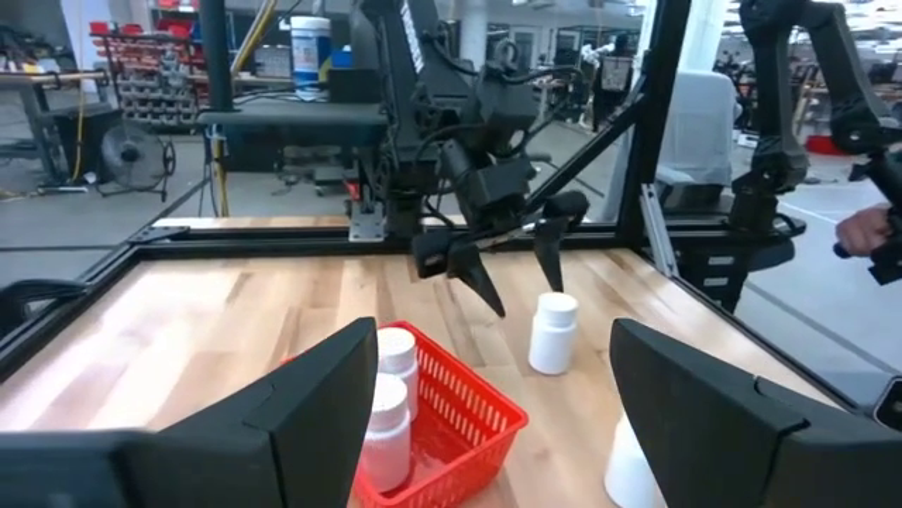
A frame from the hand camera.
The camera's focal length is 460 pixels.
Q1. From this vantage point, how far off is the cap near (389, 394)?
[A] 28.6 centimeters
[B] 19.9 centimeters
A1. A

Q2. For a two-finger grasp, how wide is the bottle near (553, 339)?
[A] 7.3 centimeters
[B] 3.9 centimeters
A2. B

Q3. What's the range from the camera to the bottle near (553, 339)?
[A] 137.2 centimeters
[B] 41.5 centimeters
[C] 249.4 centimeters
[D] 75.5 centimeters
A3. B

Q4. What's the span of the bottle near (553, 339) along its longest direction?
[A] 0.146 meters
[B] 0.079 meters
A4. B

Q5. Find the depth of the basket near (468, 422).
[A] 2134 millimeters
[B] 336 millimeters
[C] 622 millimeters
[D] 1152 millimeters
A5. B

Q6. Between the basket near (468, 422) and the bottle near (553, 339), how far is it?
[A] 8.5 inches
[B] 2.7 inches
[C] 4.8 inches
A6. C

